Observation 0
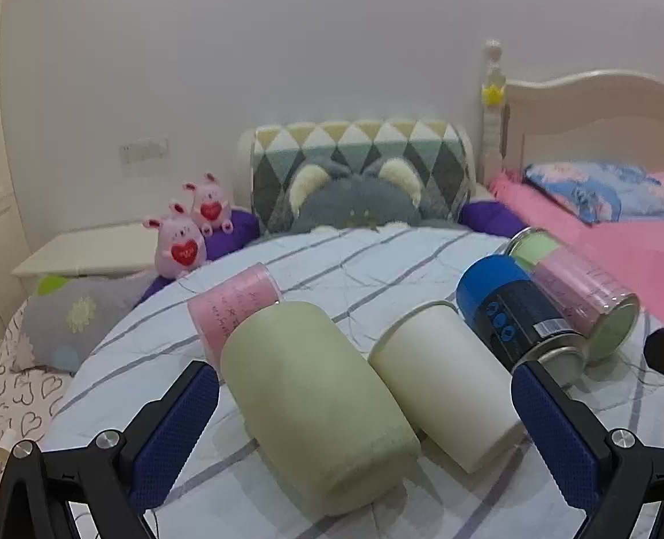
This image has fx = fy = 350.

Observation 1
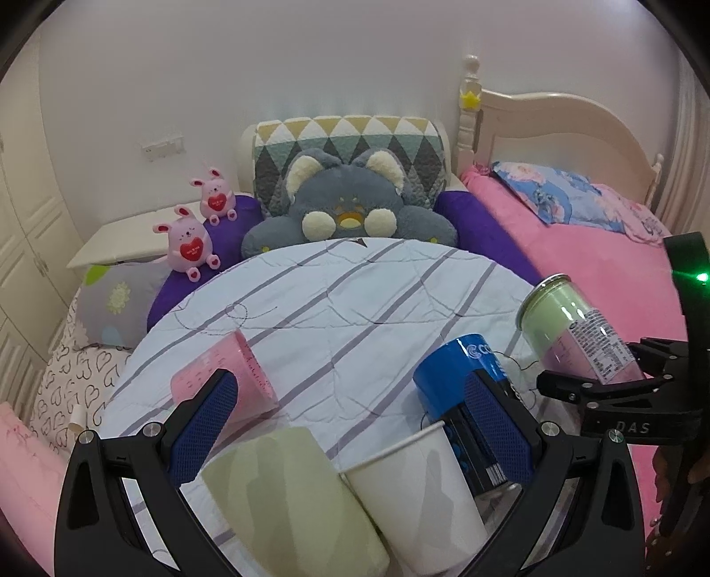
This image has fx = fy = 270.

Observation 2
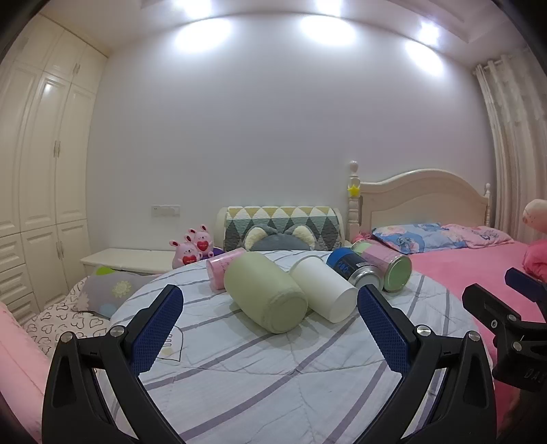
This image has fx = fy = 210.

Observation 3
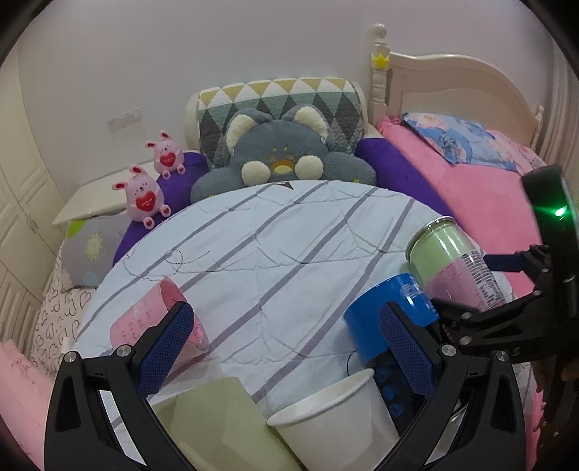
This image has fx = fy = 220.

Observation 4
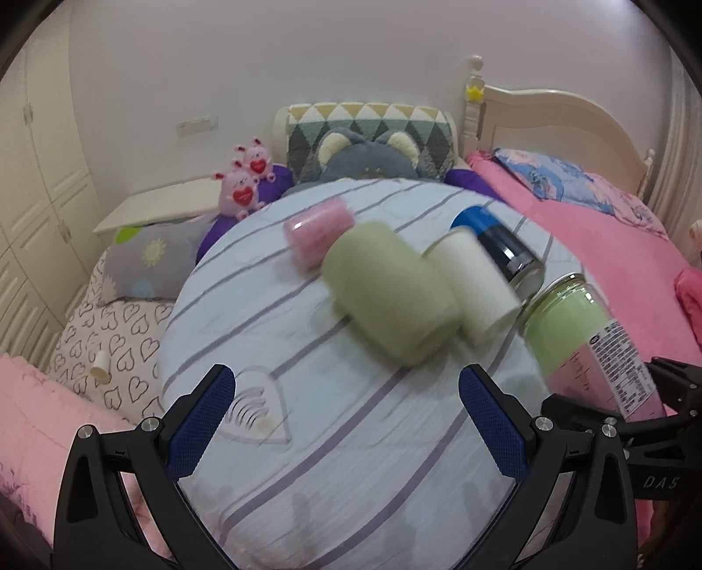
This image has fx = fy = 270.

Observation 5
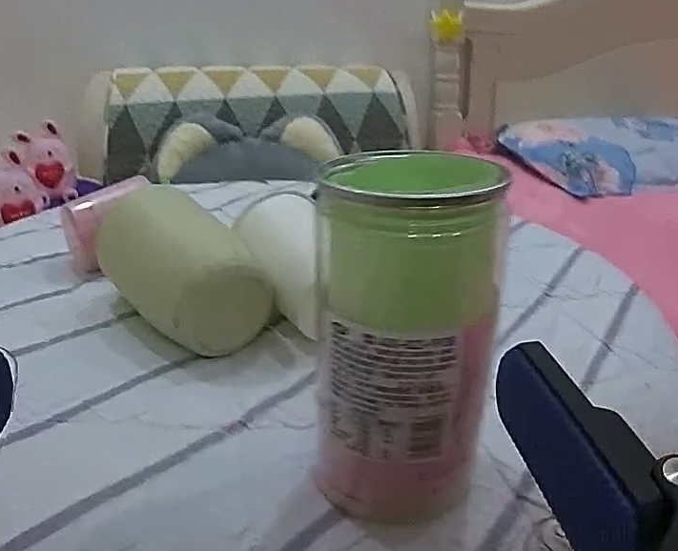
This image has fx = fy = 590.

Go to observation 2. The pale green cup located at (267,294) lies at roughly 21.7 cm from the camera.
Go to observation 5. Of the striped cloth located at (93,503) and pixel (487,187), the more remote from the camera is the striped cloth located at (93,503).
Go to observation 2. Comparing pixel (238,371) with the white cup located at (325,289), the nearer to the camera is pixel (238,371).
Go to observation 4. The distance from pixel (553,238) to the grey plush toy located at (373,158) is 65.7 cm.
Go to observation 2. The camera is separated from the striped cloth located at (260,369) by 16.0 cm.
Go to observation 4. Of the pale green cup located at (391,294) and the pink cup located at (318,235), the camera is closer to the pale green cup.
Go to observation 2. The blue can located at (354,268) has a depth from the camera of 27.4 cm.
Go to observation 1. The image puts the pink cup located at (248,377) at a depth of 17.0 cm.
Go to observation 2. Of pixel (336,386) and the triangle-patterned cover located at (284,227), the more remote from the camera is the triangle-patterned cover located at (284,227).
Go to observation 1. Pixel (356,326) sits 26.6 cm from the camera.
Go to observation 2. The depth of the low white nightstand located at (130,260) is 118.2 cm.
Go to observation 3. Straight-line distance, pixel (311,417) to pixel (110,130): 142.5 cm.
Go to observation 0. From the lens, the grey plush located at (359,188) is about 90.1 cm away.
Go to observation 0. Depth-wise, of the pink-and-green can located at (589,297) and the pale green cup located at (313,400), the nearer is the pale green cup.
